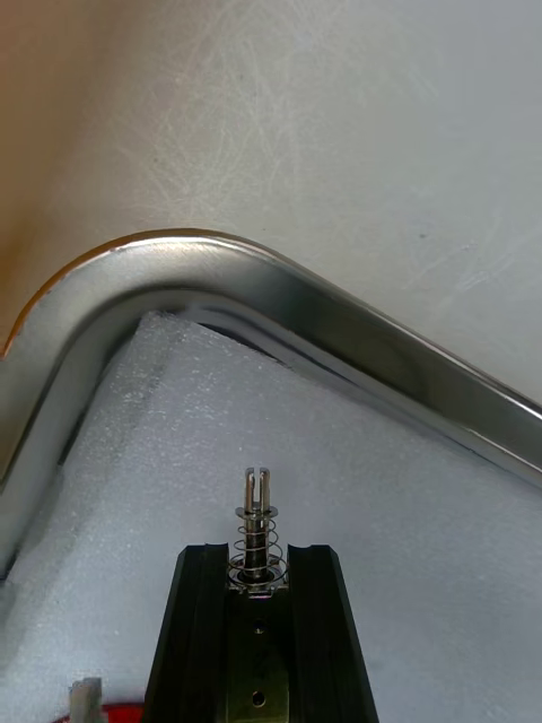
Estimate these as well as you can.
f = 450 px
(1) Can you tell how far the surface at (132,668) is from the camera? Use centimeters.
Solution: roughly 13.2 centimeters
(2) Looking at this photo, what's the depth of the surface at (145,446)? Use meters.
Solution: roughly 0.120 meters
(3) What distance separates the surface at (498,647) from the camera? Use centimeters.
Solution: roughly 13.3 centimeters
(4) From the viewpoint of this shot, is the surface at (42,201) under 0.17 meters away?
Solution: yes
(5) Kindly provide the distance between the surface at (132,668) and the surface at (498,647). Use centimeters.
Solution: roughly 11.1 centimeters
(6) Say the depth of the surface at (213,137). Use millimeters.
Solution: roughly 109 millimeters
